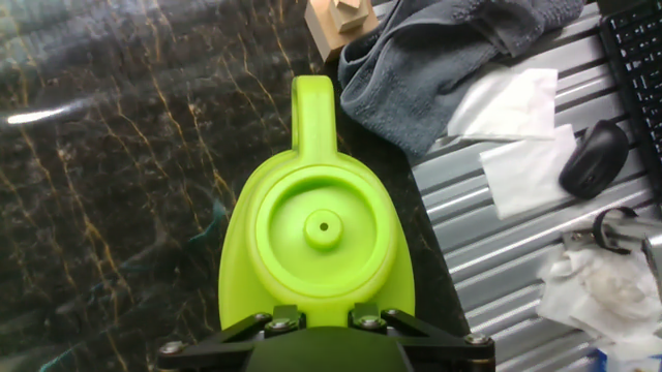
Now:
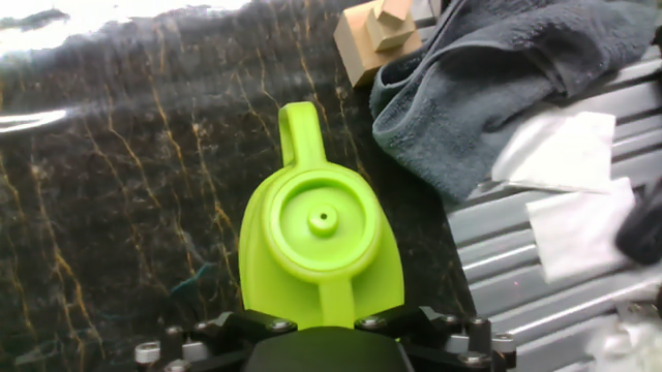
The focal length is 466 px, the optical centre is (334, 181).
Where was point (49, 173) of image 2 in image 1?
[72, 154]
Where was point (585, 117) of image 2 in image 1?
[530, 73]
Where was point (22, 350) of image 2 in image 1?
[66, 299]
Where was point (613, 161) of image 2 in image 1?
[557, 110]
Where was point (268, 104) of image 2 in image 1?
[251, 83]
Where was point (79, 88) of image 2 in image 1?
[90, 80]
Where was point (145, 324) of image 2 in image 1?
[164, 274]
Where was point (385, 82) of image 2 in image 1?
[348, 59]
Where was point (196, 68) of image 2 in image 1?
[187, 56]
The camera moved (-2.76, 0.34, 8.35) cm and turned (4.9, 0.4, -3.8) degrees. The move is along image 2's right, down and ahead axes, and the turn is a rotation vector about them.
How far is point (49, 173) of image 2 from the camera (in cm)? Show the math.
In image 1: (72, 154)
Lens distortion: small
With the camera's turn undone = (72, 154) rotated by (-4.9, -0.4, 3.8) degrees = (70, 176)
Parallax in x = 70 - 49 = 21 px
Pixels from centre = 70 - 334 = -264 px
Depth = (focal length * move right - pixels from centre * move ahead) / parallax = (466 * (-2.76) - (-264) * 8.35) / 21 = (-1286.16 - (-2204.4)) / 21 = 918.24 / 21 = 43.7 cm
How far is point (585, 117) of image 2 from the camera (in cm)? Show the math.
In image 1: (530, 73)
Lens distortion: small
With the camera's turn undone = (530, 73) rotated by (-4.9, -0.4, 3.8) degrees = (529, 127)
Parallax in x = 529 - 585 = -56 px
Pixels from centre = 529 - 334 = 195 px
Depth = (focal length * move right - pixels from centre * move ahead) / parallax = (466 * (-2.76) - 195 * 8.35) / (-56) = (-1286.16 - 1628.25) / (-56) = -2914.41 / (-56) = 52.0 cm
